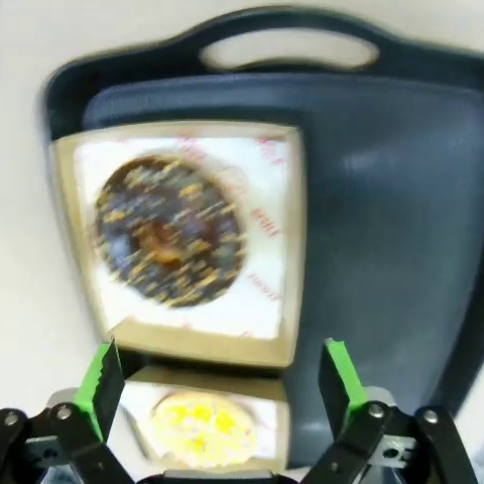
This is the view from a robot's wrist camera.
Input: Which item needs only a narrow doorway for the arm to carry it through, the cardboard box at [178, 340] or the chocolate donut at [167, 229]?
Output: the chocolate donut
Input: Lit by the same flash from equal distance, which of the cardboard box at [178, 340] or the chocolate donut at [167, 229] would block less of the light?
Output: the chocolate donut
Input: Is the pixel column number of the black tray at [418, 138] lower than that of the image's centre column?
Output: no
Input: For someone being photographed and looking back at this camera, is the black tray at [418, 138] on their right or left?
Output: left
